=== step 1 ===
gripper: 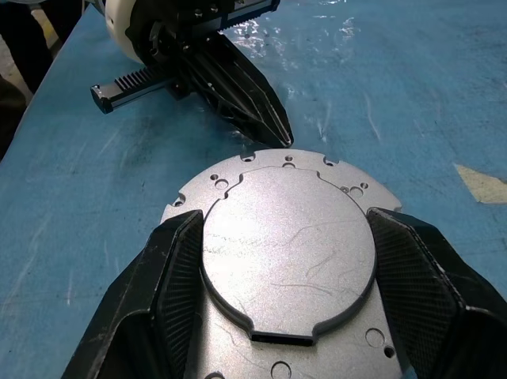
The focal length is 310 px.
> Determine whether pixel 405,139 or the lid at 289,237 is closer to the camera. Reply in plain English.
The lid at 289,237, it seems.
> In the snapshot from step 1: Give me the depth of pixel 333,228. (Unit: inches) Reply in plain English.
It's about 3.8 in away.
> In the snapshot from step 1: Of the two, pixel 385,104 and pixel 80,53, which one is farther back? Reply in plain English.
Pixel 80,53, I'd say.
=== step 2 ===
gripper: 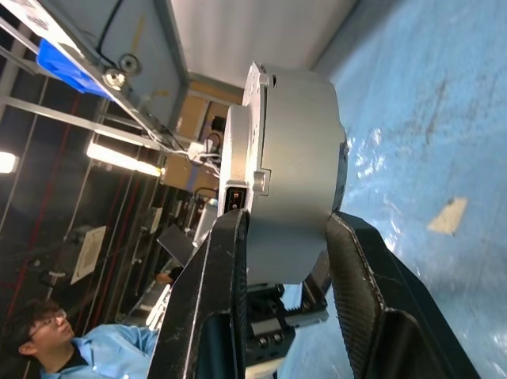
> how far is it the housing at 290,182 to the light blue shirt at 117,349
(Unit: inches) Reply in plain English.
It comes to 50.0 in.
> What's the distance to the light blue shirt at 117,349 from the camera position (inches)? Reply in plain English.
Looks like 43.8 in.
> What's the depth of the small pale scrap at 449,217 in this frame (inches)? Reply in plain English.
Depth: 8.0 in.
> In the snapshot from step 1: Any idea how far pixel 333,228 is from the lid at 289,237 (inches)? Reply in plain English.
Around 0.6 in, point to point.
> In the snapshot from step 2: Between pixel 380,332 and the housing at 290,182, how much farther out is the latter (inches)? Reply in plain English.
1.2 in.
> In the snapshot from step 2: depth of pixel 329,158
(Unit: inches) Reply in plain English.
Pixel 329,158 sits about 3.8 in away.
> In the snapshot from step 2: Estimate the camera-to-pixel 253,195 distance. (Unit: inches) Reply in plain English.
Maybe 3.7 in.
